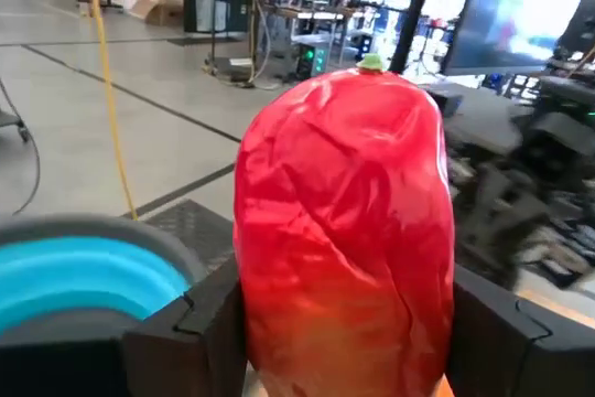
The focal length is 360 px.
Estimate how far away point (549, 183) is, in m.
0.313
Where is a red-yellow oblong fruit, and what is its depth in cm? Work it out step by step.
Pixel: (343, 210)
Edges: (234, 224), (454, 224)
Size in pixels = 454 − 234 = 220 px
Real size ≈ 4.7 cm
Distance from the camera = focal length × real size / size in pixels = 360 × 4.7 / 220 = 7.7 cm
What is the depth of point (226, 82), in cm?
424.8
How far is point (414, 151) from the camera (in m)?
0.072
